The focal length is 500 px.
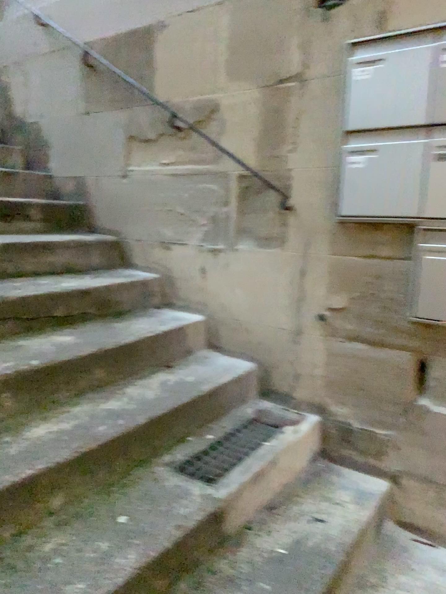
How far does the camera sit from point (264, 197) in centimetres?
205

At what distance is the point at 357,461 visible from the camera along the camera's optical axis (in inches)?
75.2

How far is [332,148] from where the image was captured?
185cm

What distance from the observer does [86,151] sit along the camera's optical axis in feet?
8.96

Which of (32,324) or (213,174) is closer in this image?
(32,324)

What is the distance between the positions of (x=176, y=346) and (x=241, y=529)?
816mm

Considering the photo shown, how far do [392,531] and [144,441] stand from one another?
0.95 metres

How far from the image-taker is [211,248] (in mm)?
2256

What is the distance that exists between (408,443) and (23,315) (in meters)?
1.51

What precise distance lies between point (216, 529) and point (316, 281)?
973 mm

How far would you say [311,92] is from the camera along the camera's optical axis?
6.17 ft

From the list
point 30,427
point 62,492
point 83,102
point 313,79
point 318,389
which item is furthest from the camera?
point 83,102

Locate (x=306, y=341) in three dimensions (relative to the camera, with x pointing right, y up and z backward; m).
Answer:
(0.34, -0.20, -2.00)

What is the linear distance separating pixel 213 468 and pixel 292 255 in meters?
0.88

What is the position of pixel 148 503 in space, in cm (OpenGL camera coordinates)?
(-20, -59, -137)

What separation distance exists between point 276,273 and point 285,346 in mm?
301

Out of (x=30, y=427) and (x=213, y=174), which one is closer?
(x=30, y=427)

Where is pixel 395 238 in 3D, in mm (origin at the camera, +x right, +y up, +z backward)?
(607, 181, -1743)

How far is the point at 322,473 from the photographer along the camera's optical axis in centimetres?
188

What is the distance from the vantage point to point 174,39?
2301mm

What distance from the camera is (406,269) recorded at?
173 centimetres

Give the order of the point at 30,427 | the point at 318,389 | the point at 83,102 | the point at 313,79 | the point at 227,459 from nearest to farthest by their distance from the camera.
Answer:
the point at 30,427
the point at 227,459
the point at 313,79
the point at 318,389
the point at 83,102
